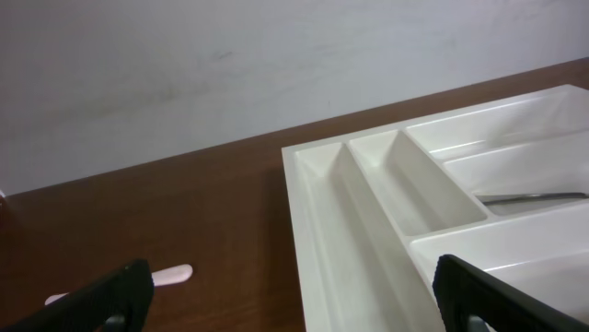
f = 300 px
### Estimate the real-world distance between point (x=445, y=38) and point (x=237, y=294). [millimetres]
~600 mm

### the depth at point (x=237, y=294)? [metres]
~0.299 m

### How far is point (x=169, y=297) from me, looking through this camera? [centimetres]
~31.2 cm

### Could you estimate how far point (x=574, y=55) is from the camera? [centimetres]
~64.0 cm

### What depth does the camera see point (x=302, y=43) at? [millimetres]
~561 mm

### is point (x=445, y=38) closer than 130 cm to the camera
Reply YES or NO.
YES

